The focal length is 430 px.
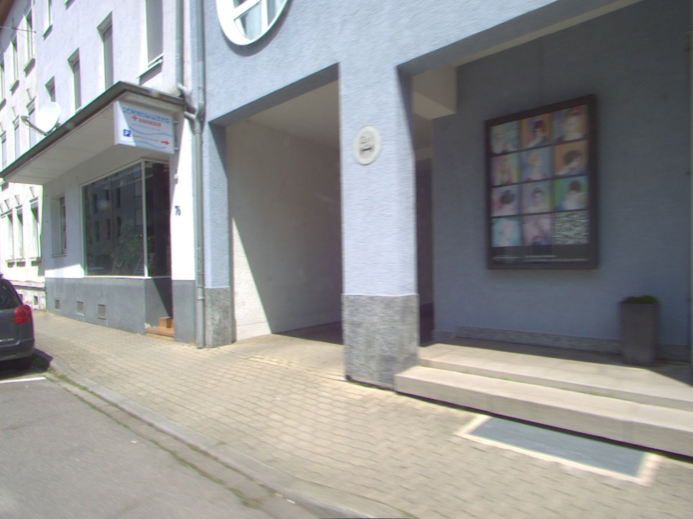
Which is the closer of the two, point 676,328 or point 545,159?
point 676,328

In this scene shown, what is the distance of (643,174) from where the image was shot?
4389mm

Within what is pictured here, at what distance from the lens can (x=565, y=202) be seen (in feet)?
15.8

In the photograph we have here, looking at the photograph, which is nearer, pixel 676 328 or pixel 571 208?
pixel 676 328

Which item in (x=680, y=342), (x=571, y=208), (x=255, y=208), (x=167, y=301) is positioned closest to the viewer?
(x=680, y=342)

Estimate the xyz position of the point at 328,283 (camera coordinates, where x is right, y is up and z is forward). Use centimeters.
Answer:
(-39, -54, 981)

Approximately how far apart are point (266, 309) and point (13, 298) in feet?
12.5

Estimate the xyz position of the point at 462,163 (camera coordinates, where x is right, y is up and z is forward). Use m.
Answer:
(1.62, 1.28, 5.87)

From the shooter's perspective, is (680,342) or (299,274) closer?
(680,342)

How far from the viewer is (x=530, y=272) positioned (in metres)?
5.21

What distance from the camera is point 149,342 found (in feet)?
25.6

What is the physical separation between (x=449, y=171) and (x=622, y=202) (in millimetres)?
2218

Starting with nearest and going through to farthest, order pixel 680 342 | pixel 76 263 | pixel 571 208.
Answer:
pixel 680 342
pixel 571 208
pixel 76 263

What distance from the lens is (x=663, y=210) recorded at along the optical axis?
4.28m

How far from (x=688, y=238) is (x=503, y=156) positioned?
2155 mm

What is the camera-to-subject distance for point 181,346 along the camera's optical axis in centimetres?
738

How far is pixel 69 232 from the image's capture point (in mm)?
12413

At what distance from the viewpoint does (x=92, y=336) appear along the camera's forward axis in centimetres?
882

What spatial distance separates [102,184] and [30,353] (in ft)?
20.0

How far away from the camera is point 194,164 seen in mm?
7571

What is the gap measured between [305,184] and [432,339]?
419 centimetres

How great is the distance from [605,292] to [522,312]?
97cm

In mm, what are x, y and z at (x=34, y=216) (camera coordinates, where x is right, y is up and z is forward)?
(-11111, 1461, 15759)
